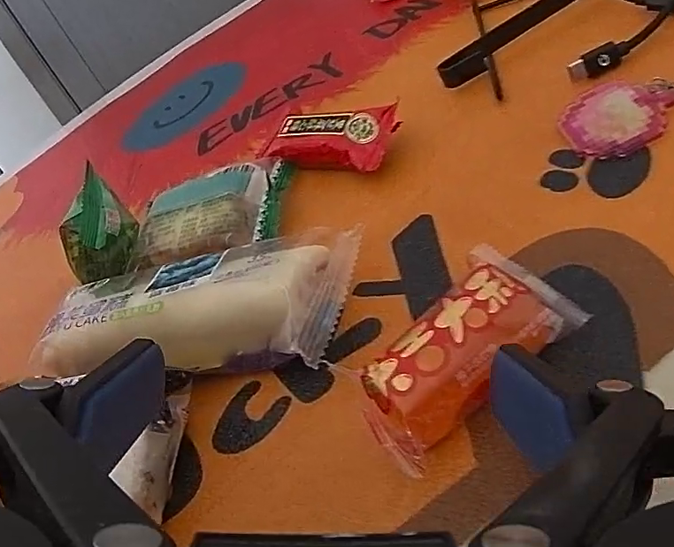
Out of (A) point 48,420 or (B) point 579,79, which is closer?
(A) point 48,420

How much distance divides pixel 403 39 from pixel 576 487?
311 mm

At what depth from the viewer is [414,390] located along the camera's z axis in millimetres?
159

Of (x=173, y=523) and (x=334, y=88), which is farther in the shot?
(x=334, y=88)

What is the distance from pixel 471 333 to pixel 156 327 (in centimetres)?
10.4

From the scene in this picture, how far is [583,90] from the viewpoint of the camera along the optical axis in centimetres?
24.3

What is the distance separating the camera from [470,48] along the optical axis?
0.917 feet

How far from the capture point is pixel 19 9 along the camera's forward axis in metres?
1.598

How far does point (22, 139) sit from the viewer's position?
1.784 meters

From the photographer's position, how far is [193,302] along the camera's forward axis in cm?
20.9

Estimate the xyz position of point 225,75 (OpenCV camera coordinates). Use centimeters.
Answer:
(-7.5, -13.1, 42.1)

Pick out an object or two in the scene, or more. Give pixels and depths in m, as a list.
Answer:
- orange wrapped bar (452,361): 0.162 m

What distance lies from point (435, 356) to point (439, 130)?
135mm

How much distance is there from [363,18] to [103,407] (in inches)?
13.22

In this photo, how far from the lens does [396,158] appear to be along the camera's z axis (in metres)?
0.269

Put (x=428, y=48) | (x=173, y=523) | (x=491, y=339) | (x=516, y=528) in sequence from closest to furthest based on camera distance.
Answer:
(x=516, y=528) < (x=491, y=339) < (x=173, y=523) < (x=428, y=48)

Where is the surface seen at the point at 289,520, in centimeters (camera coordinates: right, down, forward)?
(-1.3, 6.9, 17.5)

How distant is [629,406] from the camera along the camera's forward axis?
0.089 meters
